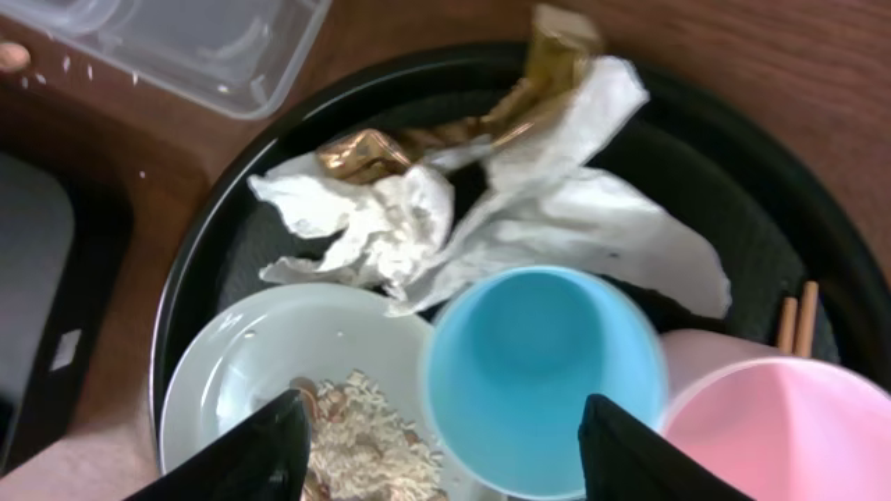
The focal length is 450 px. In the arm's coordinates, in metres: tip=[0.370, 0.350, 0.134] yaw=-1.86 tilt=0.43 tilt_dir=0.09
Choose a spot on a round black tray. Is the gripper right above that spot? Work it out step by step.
Round black tray: pixel (691, 153)
Where the gripper would land: (477, 333)
Gap right in the picture ≈ 0.093 m
Gap up in the picture ≈ 0.076 m
Picture right, in the arm's axes = (cos(yaw), sin(yaw)) = (cos(-1.86), sin(-1.86)) = (-0.285, -0.958)
Picture up, in the arm's axes = (-sin(yaw), cos(yaw)) = (0.958, -0.285)
Move = gap right × picture right + gap up × picture up = 0.093 × (-0.285, -0.958) + 0.076 × (0.958, -0.285) = (0.046, -0.111) m
Goal = tip + move = (0.370, 0.350) + (0.046, -0.111) = (0.416, 0.239) m
Distance to move = √(0.046² + (-0.111)²) = 0.120 m
Lined up (within 0.02 m)? 0.120 ≥ 0.02, so no
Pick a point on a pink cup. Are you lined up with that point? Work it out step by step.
Pink cup: pixel (777, 418)
Where the gripper would land: (477, 333)
Gap right in the picture ≈ 0.124 m
Gap up in the picture ≈ -0.039 m
Picture right, in the arm's axes = (cos(yaw), sin(yaw)) = (cos(-1.86), sin(-1.86)) = (-0.285, -0.958)
Picture up, in the arm's axes = (-sin(yaw), cos(yaw)) = (0.958, -0.285)
Move = gap right × picture right + gap up × picture up = 0.124 × (-0.285, -0.958) + (-0.039) × (0.958, -0.285) = (-0.073, -0.108) m
Goal = tip + move = (0.370, 0.350) + (-0.073, -0.108) = (0.297, 0.242) m
Distance to move = √((-0.073)² + (-0.108)²) = 0.130 m
Lined up (within 0.02 m)? 0.130 ≥ 0.02, so no
